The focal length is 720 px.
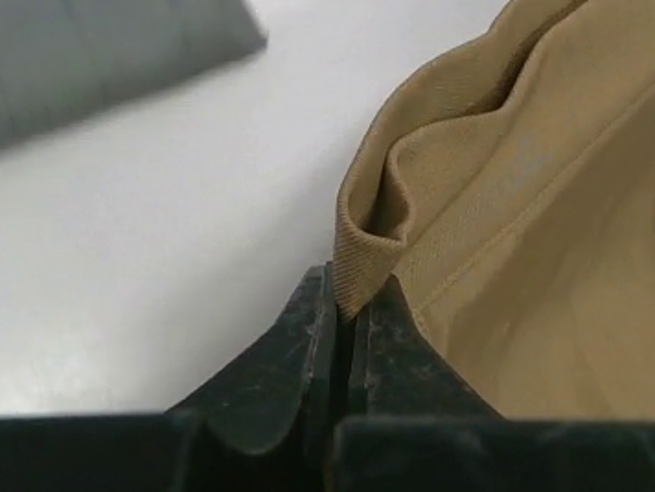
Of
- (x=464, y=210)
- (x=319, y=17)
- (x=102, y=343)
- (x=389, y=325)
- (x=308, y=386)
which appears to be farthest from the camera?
(x=319, y=17)

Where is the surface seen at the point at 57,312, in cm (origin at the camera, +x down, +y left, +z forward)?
(3.0, 12.2, 33.8)

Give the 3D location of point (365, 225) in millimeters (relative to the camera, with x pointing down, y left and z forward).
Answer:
(-4, -7, 140)

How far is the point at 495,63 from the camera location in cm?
15.7

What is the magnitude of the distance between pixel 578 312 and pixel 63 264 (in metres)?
0.26

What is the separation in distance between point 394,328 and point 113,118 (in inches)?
11.55

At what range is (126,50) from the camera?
34.6 cm

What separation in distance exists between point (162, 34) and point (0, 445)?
0.34 metres

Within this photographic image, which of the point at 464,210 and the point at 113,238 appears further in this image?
the point at 113,238

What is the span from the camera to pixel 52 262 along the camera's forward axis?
0.34 metres

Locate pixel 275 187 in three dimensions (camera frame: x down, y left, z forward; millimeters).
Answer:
(-31, 27, 381)

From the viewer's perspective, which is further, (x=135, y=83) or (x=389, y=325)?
(x=135, y=83)

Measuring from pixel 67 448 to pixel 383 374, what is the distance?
0.06 m

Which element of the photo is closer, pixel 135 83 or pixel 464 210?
pixel 464 210

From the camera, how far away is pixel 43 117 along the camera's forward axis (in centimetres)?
33.7

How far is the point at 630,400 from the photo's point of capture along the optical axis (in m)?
0.38

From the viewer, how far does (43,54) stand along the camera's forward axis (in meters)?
0.33

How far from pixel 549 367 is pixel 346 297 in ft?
0.90

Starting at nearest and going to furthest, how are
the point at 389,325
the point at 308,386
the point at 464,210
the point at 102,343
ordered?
the point at 308,386 < the point at 389,325 < the point at 464,210 < the point at 102,343

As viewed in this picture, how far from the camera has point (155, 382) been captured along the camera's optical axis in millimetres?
343

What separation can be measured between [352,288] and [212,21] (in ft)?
0.90

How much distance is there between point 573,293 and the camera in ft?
1.25

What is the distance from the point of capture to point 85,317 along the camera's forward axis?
0.34 metres
